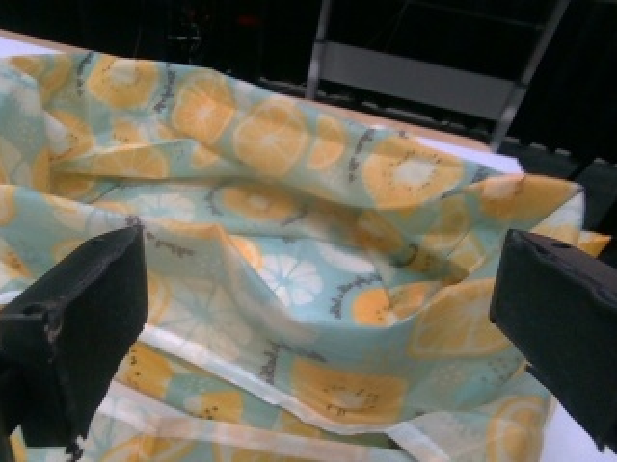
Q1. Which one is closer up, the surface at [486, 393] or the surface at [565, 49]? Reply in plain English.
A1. Looking at the surface at [486, 393] and the surface at [565, 49], what sits nearer the lens is the surface at [486, 393].

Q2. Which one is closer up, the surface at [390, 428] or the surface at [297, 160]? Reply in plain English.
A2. Looking at the surface at [390, 428] and the surface at [297, 160], what sits nearer the lens is the surface at [390, 428].

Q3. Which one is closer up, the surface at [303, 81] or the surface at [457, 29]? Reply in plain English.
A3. Looking at the surface at [303, 81] and the surface at [457, 29], what sits nearer the lens is the surface at [457, 29].

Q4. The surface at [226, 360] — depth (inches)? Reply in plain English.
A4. The camera depth at the surface at [226, 360] is 6.5 inches.

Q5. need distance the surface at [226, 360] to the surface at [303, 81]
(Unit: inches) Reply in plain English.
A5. The 3D distance between the surface at [226, 360] and the surface at [303, 81] comes to 91.4 inches.

